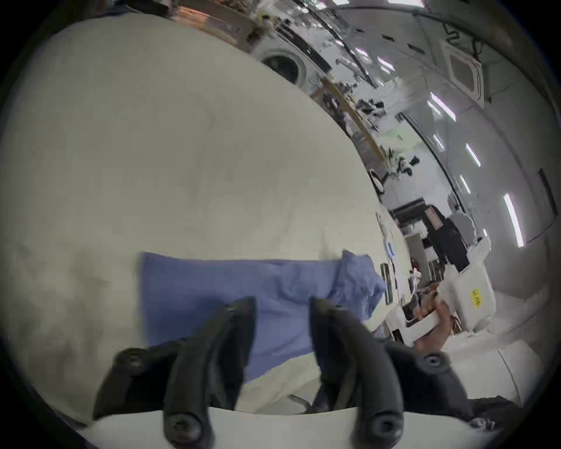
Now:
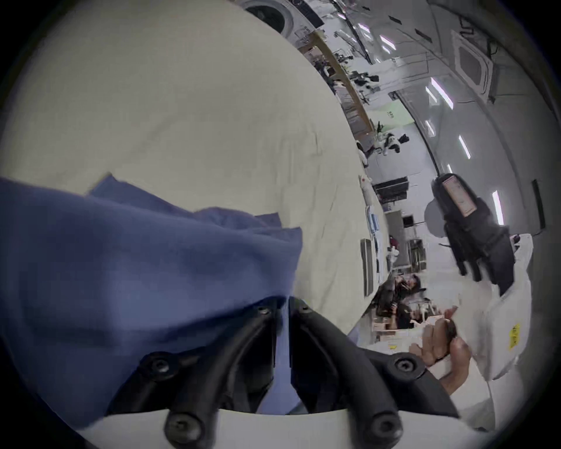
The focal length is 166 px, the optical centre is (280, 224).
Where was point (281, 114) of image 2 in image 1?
[326, 189]
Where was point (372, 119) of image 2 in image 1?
[382, 146]
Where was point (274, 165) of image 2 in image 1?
[329, 226]
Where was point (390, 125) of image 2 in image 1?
[400, 148]
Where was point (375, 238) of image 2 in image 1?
[392, 261]
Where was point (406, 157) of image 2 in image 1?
[419, 178]
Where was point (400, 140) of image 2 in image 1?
[411, 163]
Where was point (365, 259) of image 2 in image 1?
[385, 278]
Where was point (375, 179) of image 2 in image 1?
[393, 205]
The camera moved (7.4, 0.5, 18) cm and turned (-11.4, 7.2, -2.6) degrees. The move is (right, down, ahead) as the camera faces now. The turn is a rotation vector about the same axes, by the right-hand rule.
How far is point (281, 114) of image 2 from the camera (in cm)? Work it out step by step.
In image 1: (326, 189)
Lens distortion: too large to triangulate
Estimated depth ≈ 22.9 cm
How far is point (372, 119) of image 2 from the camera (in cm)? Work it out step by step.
In image 1: (382, 146)
Lens distortion: too large to triangulate
Estimated depth ≈ 387.4 cm
